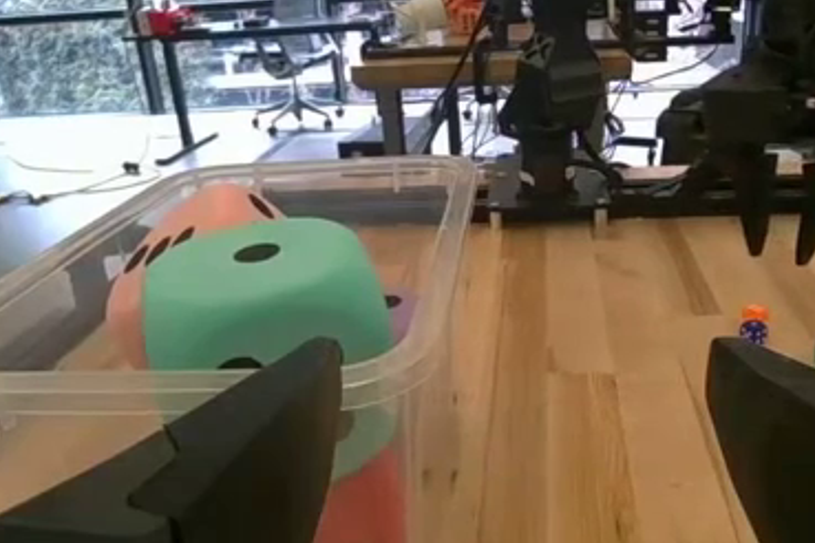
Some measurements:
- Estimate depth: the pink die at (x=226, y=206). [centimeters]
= 31.8
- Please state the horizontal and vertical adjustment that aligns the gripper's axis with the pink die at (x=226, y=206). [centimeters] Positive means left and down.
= [+11.9, +3.7]
